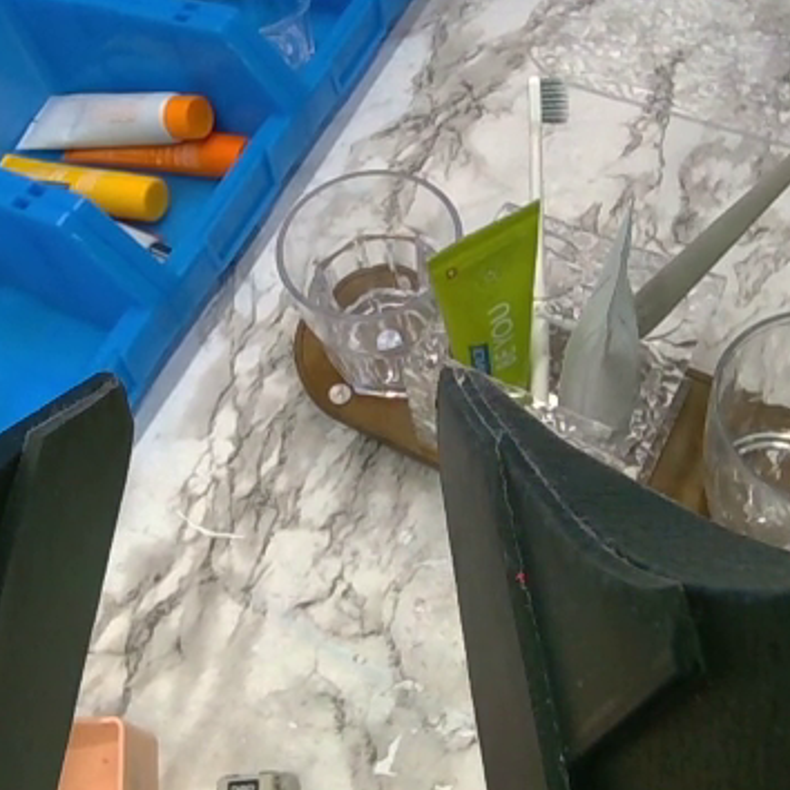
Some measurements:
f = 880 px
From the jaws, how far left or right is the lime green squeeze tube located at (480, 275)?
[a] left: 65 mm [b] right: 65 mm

[b]

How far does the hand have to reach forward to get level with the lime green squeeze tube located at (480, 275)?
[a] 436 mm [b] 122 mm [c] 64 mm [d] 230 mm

[b]

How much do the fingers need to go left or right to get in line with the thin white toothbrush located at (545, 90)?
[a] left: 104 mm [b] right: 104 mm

[b]

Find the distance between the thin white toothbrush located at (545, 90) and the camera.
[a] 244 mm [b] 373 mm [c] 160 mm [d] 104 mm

[b]

